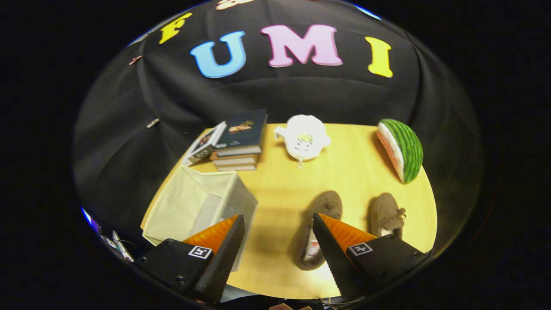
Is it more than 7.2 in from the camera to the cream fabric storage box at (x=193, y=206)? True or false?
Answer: True.
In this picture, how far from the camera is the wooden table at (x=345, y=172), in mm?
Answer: 427 mm.
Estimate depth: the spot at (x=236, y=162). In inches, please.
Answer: 18.6 in.
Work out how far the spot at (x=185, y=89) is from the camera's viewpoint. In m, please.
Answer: 0.639 m.
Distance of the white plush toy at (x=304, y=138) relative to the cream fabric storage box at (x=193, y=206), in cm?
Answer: 43.5 cm.
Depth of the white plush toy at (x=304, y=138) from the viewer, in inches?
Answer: 17.5 in.
